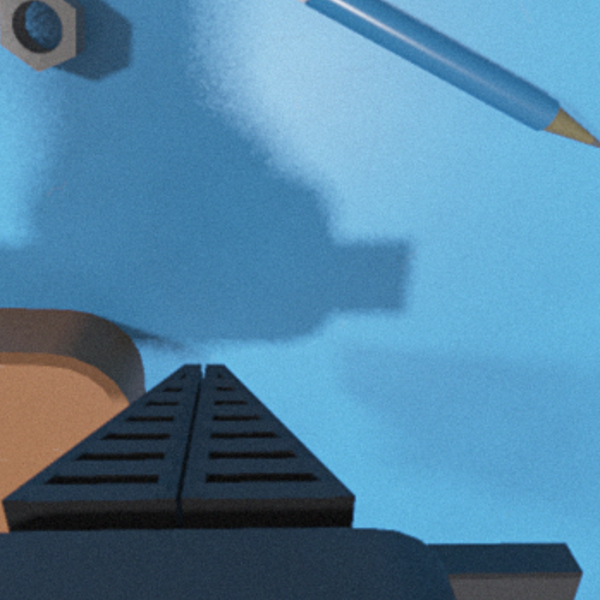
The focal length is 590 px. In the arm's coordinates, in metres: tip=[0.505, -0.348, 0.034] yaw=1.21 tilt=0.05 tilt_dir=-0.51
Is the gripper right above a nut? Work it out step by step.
Nut: at (19, 31)
Spot straight below the gripper: (212, 318)
Gap right in the picture ≈ -0.039 m
Gap up in the picture ≈ 0.077 m
Picture right, in the arm's axes = (cos(yaw), sin(yaw)) = (cos(1.21), sin(1.21)) = (0.353, 0.936)
Picture up, in the arm's axes = (-sin(yaw), cos(yaw)) = (-0.936, 0.353)
Move = gap right × picture right + gap up × picture up = -0.039 × (0.353, 0.936) + 0.077 × (-0.936, 0.353) = (-0.086, -0.009) m
Target = tip + move = (0.505, -0.348) + (-0.086, -0.009) = (0.419, -0.357) m
Length of the move = √((-0.086)² + (-0.009)²) = 0.086 m
Lined up (within 0.02 m)? 0.086 ≥ 0.02, so no
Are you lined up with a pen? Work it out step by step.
Pen: at (423, 47)
Spot straight below the gripper: (212, 318)
Gap right in the picture ≈ 0.049 m
Gap up in the picture ≈ 0.073 m
Picture right, in the arm's axes = (cos(yaw), sin(yaw)) = (cos(1.21), sin(1.21)) = (0.353, 0.936)
Picture up, in the arm's axes = (-sin(yaw), cos(yaw)) = (-0.936, 0.353)
Move = gap right × picture right + gap up × picture up = 0.049 × (0.353, 0.936) + 0.073 × (-0.936, 0.353) = (-0.051, 0.072) m
Target = tip + move = (0.505, -0.348) + (-0.051, 0.072) = (0.454, -0.276) m
Length of the move = √((-0.051)² + 0.072²) = 0.088 m
Lined up (within 0.02 m)? 0.088 ≥ 0.02, so no
